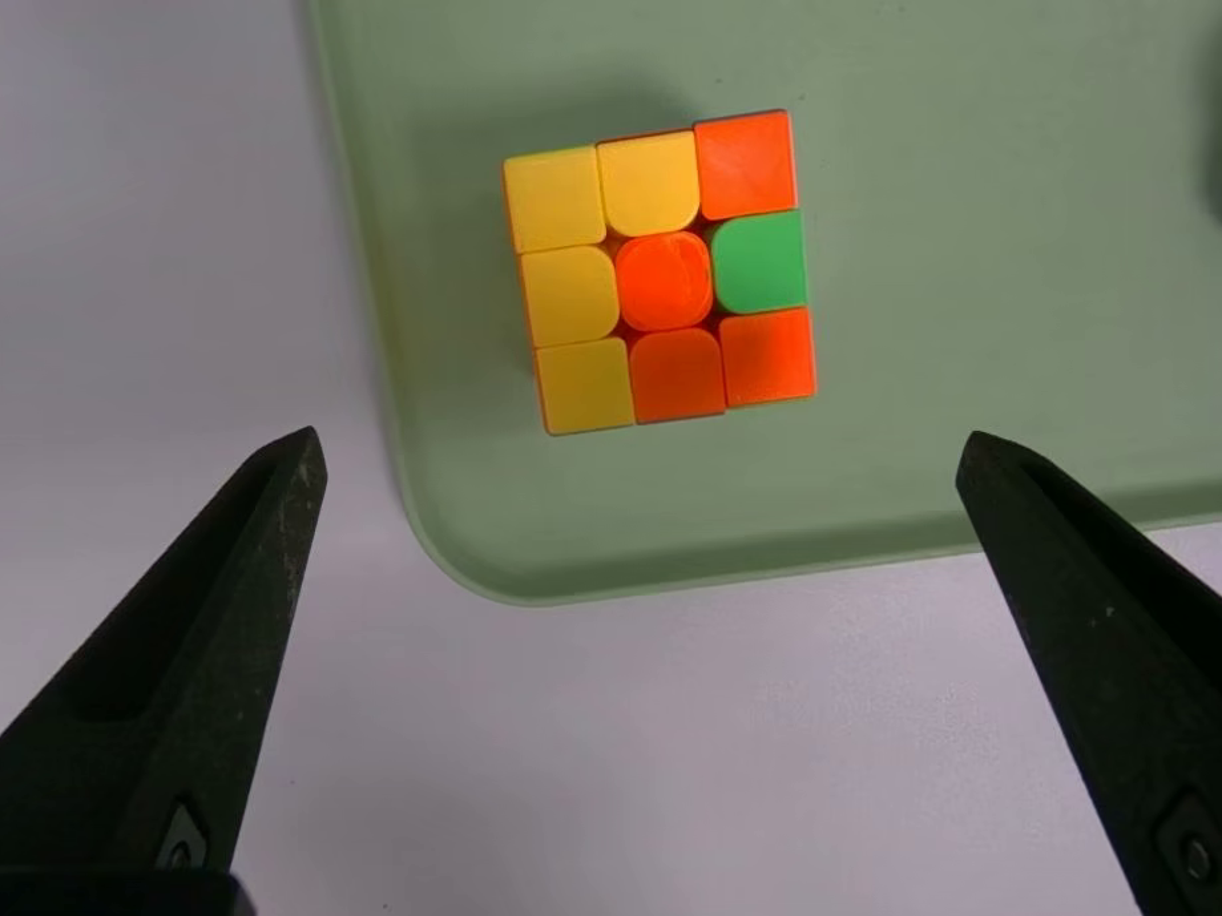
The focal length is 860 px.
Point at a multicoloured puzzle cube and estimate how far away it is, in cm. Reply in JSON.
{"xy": [664, 271], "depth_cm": 16.8}
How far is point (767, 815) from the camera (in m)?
0.262
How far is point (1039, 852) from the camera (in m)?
0.262
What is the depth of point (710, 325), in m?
0.171
